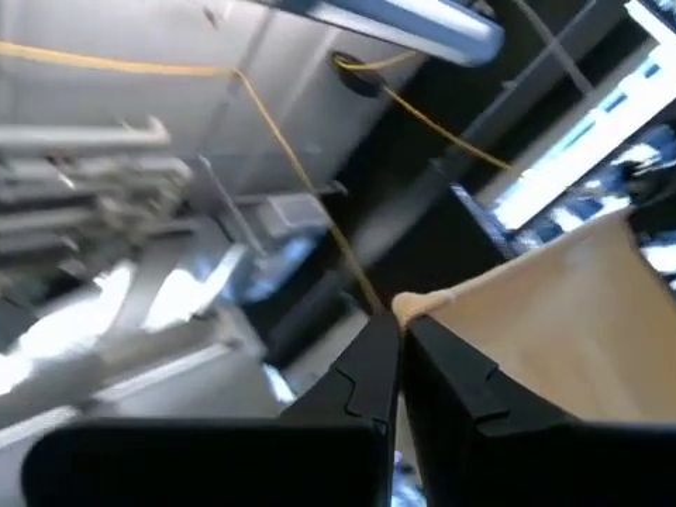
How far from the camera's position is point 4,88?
1613 millimetres

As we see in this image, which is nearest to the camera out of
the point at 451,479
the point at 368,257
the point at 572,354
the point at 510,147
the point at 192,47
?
the point at 451,479

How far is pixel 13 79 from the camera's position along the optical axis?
1.604 meters

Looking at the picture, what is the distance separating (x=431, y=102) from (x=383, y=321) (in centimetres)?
277.1

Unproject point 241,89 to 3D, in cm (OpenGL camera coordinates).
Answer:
(-44.7, 76.3, -213.5)

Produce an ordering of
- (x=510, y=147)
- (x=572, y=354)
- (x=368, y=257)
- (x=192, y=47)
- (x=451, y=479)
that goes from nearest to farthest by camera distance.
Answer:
1. (x=451, y=479)
2. (x=572, y=354)
3. (x=192, y=47)
4. (x=510, y=147)
5. (x=368, y=257)

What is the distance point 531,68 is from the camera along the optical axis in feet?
7.531

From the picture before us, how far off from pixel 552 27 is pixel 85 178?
90.07 inches

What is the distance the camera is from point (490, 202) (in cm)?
255.0

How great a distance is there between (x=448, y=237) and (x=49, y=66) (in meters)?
2.093

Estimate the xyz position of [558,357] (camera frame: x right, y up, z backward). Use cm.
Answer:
(6.8, -3.2, -13.9)

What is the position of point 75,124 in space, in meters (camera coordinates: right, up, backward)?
(-1.059, 0.520, -1.861)

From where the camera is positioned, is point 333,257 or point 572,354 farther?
point 333,257

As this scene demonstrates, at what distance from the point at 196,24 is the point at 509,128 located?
161.7cm

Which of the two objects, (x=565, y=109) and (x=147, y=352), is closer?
(x=565, y=109)

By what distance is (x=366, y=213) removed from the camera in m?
3.047

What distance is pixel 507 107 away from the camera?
94.64 inches

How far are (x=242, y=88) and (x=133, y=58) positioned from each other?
503 mm

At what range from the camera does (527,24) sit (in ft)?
7.441

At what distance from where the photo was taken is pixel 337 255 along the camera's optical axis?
324.5 cm

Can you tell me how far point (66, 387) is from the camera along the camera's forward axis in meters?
3.251

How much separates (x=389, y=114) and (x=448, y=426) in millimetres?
2917
